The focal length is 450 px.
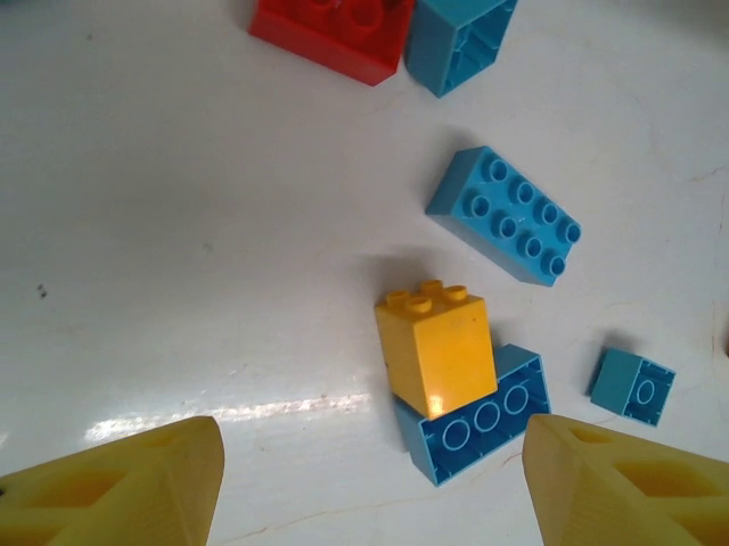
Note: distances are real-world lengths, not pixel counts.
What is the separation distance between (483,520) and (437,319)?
0.423 feet

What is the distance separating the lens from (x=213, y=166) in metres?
0.15

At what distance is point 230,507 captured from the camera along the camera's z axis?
0.552 feet

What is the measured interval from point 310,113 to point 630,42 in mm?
175

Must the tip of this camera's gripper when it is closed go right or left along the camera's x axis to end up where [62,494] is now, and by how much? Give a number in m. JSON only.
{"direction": "left", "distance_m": 0.048}

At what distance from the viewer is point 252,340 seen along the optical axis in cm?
16.4

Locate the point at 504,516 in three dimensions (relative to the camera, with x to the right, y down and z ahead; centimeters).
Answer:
(7.1, 12.5, 22.7)

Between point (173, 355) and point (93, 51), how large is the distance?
3.89 inches

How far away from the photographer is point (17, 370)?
13.6 centimetres

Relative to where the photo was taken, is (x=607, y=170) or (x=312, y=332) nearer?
(x=312, y=332)

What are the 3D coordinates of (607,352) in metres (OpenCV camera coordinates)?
(0.130, 0.043, 0.238)

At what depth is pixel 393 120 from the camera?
176mm

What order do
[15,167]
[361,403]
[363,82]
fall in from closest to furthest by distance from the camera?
[15,167] → [363,82] → [361,403]

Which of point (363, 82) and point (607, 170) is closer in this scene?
point (363, 82)

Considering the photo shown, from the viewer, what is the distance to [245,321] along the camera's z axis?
162mm

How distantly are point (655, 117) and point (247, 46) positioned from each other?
0.21 metres

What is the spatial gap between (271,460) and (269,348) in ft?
0.15

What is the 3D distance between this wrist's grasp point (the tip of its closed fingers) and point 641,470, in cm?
4.8

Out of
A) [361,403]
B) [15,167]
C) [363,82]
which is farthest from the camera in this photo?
[361,403]

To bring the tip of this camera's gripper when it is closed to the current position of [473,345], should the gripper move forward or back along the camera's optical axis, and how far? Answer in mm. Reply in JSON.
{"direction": "forward", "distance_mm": 72}

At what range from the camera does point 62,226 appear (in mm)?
136

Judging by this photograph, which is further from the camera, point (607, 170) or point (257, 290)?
point (607, 170)

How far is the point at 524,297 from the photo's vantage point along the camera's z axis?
21.5 centimetres

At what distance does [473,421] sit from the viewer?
18.3 cm

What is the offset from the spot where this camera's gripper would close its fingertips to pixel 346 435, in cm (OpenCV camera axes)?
(-0.9, 3.2, 9.1)

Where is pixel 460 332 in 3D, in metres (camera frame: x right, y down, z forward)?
(0.035, 0.022, 0.162)
